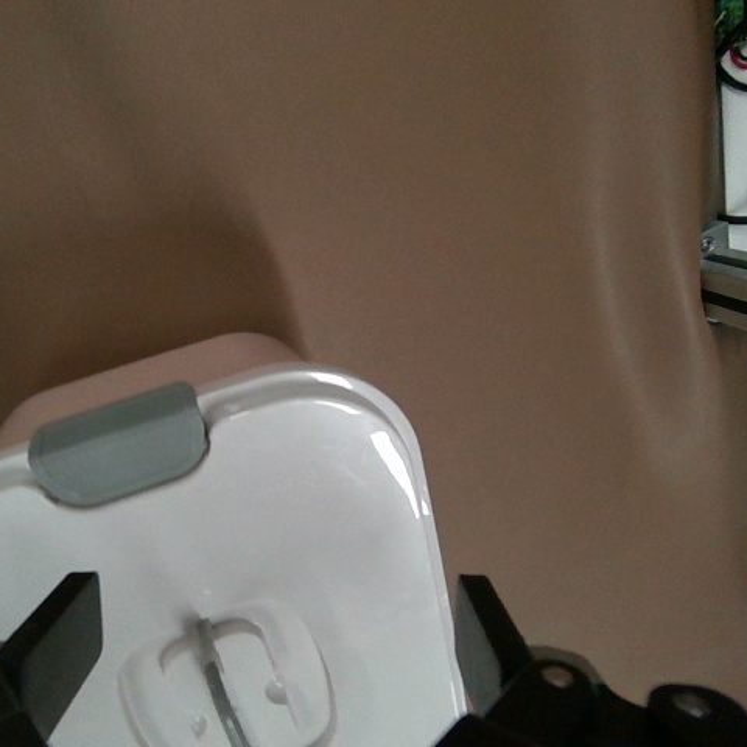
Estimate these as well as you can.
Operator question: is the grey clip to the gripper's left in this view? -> yes
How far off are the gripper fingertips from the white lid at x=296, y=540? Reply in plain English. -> The gap is 4.0 inches.
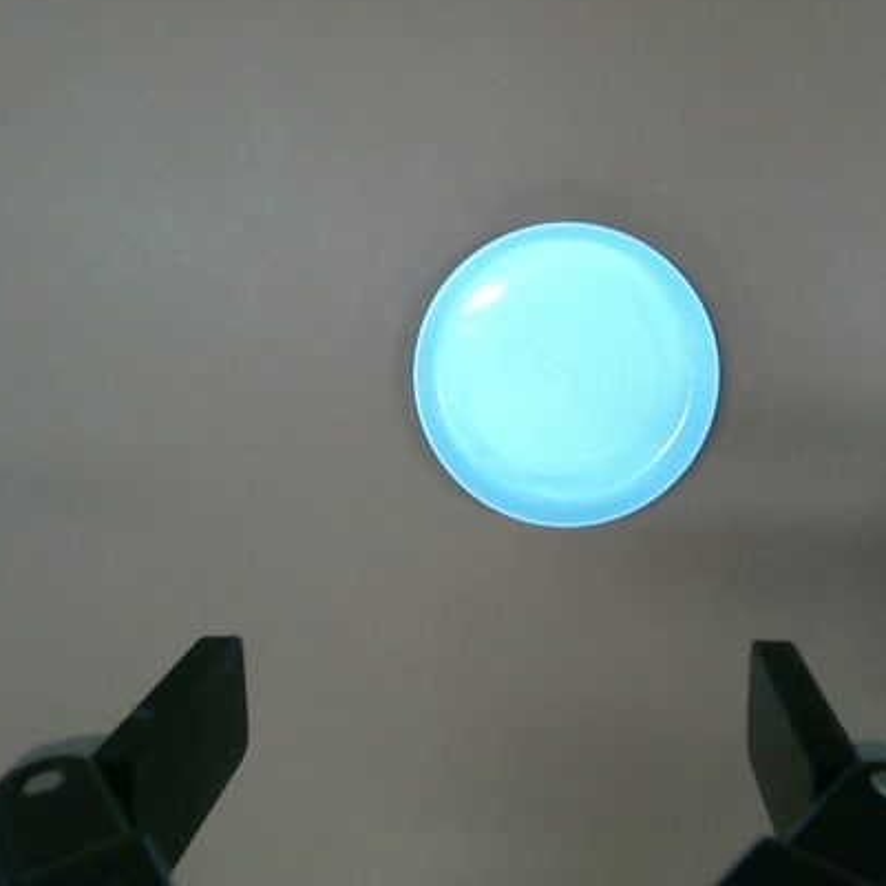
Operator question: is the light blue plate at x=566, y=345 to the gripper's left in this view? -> no
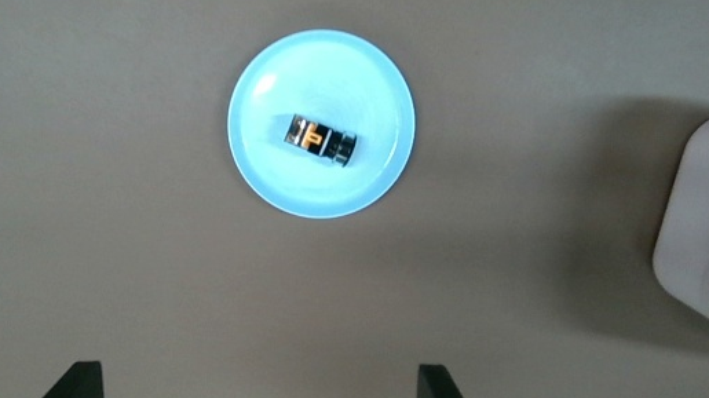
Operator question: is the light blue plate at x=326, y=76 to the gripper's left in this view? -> no
